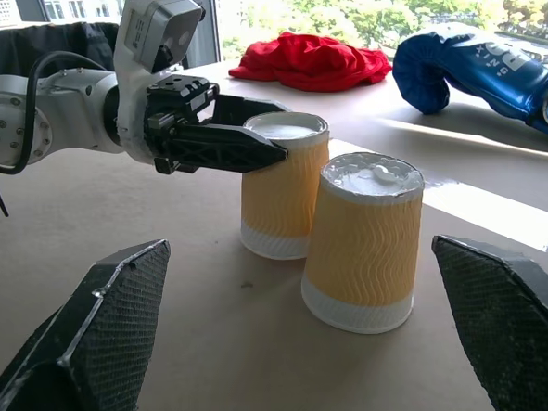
What's the z-distance of point 3,248 from the camera?
a) 58.2 cm
b) 40.4 cm
c) 19.5 cm
d) 28.1 cm
d) 28.1 cm
What's the z-distance of point 144,285 from the camera?
a) 17.0 cm
b) 34.5 cm
c) 8.3 cm
c) 8.3 cm
What's the z-distance of point 499,206 from the camera?
a) 30.5 cm
b) 222.7 cm
c) 114.8 cm
d) 59.2 cm
a) 30.5 cm
What's the z-distance of point 243,384 from the camera?
a) 8.8 cm
b) 18.3 cm
c) 4.2 cm
d) 38.1 cm
b) 18.3 cm
